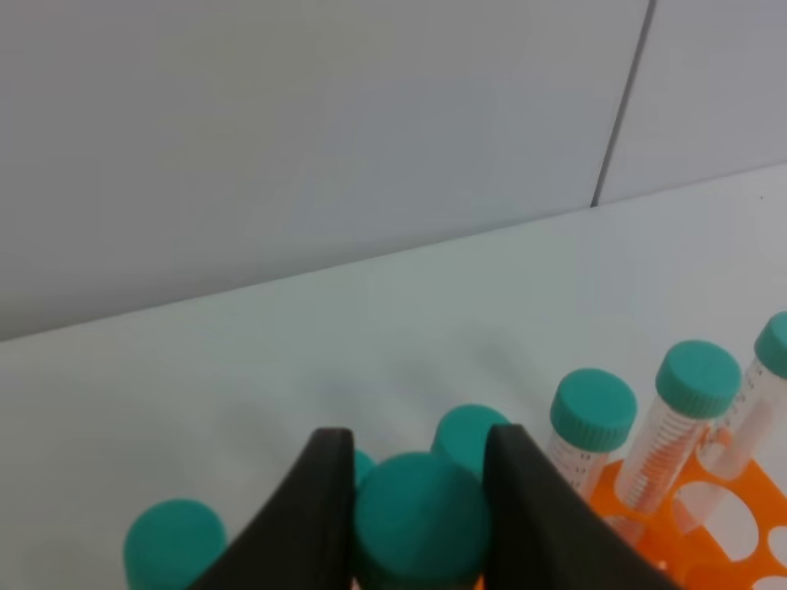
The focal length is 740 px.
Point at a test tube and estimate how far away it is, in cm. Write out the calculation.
Location: (422, 525)
Endpoints: (354, 521), (488, 521)
Span in the image = 488 − 354 = 134 px
Physical span ≈ 1.9 cm
Distance from the camera = focal length × physical span ÷ span in the image = 740 × 1.9 ÷ 134 = 10.5 cm
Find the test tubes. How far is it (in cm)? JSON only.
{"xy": [670, 432], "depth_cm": 21.1}
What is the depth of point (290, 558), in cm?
8.3
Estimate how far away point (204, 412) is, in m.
0.322
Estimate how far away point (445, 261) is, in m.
0.413
